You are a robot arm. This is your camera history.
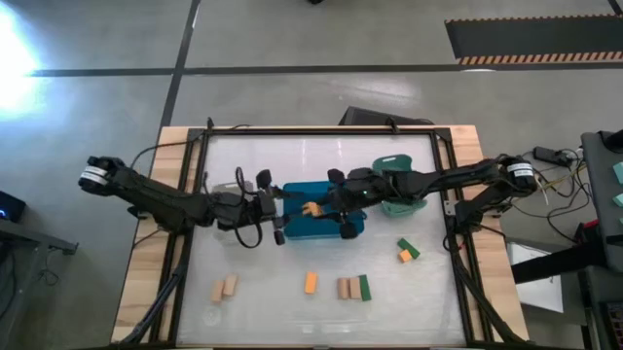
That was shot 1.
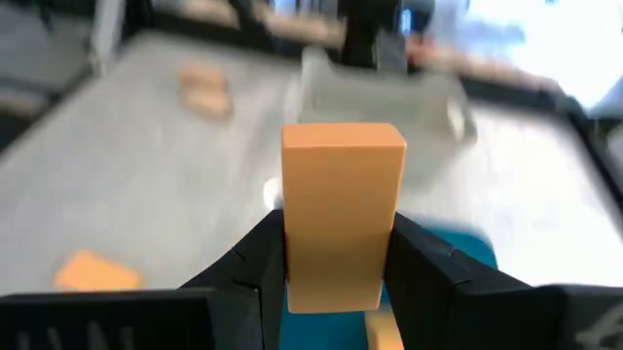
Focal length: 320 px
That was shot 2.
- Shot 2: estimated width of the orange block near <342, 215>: 2.9cm
